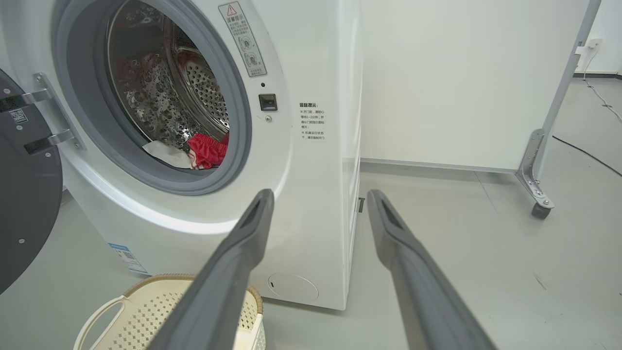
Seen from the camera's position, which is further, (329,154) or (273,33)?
(329,154)

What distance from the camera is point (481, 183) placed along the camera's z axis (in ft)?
2.866

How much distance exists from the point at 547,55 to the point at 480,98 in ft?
0.573

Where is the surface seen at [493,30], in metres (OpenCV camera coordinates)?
(0.475, -0.410, 0.599)

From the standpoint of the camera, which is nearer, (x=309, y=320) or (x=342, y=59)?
(x=342, y=59)

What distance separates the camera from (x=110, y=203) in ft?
1.504

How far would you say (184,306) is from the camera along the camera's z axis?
61 mm

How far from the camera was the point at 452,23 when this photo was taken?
2.015 ft

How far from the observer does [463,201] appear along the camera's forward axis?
0.800 m

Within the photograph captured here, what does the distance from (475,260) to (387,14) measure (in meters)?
0.692

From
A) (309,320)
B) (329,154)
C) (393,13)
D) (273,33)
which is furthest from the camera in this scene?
(393,13)

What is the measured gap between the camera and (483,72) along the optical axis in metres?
0.658

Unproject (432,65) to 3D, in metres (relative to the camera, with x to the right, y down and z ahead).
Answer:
(0.352, -0.358, 0.681)

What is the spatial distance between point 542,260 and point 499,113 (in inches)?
16.82

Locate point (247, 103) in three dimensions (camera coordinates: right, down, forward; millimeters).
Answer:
(-79, -110, 303)

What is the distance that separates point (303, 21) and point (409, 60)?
1.931 ft

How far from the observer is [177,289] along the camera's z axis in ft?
1.564

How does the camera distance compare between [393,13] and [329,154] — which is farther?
[393,13]

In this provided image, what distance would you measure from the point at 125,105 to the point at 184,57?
0.280 m

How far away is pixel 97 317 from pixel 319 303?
0.392m

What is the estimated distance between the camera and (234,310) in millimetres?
70

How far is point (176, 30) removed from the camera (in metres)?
0.599

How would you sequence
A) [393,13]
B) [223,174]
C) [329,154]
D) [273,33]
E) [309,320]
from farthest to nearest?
1. [393,13]
2. [309,320]
3. [223,174]
4. [329,154]
5. [273,33]
